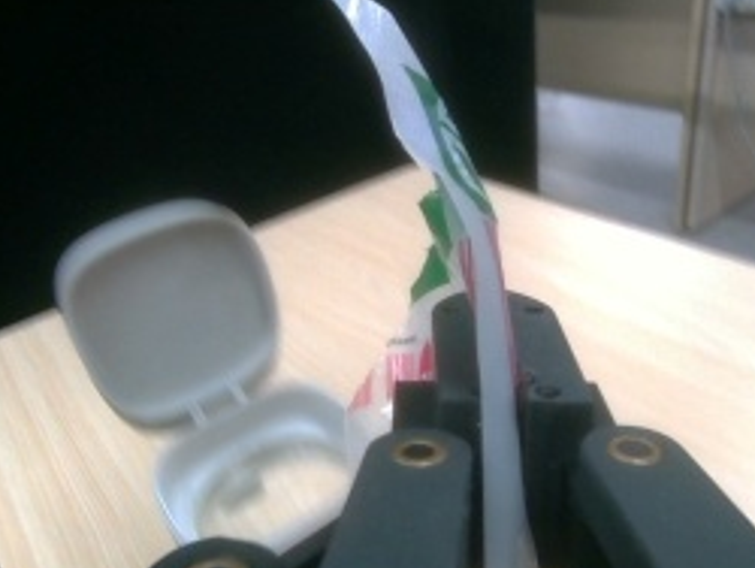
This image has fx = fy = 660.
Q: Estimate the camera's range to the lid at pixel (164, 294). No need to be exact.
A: approximately 24 cm
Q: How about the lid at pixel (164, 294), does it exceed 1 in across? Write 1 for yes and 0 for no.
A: 1
